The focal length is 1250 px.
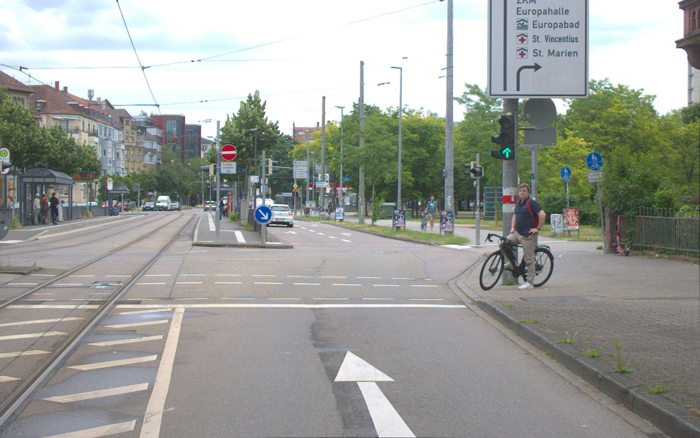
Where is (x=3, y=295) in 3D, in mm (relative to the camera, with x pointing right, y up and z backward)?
(-5056, -1180, -18355)

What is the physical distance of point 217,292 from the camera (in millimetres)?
19204

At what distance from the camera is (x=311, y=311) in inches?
635

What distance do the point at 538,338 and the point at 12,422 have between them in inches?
254

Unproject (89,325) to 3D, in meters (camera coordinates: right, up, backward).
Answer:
(-2.98, -1.27, -14.41)

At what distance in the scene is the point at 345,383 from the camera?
10.2 m

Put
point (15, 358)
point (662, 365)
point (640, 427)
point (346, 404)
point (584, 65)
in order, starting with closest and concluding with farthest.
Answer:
point (640, 427)
point (346, 404)
point (662, 365)
point (15, 358)
point (584, 65)

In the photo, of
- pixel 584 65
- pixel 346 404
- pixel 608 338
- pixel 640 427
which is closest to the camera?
pixel 640 427

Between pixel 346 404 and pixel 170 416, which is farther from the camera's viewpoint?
pixel 346 404

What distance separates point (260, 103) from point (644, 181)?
30.3 meters

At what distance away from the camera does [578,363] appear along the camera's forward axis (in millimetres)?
11127

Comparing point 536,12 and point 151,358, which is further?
point 536,12

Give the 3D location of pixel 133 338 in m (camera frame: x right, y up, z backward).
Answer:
(-2.23, -1.28, -13.01)

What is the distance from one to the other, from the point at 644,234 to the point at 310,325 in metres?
20.0

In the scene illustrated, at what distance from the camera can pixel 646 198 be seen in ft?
106

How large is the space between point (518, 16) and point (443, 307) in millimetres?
7456

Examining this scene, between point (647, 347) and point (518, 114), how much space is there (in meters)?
63.0

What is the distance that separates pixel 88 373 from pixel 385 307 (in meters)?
7.04

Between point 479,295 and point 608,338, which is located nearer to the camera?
point 608,338

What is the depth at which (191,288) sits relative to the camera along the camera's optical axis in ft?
65.5

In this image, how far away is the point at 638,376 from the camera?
9.77 meters

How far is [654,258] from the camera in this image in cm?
2876

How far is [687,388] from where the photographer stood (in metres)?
9.19
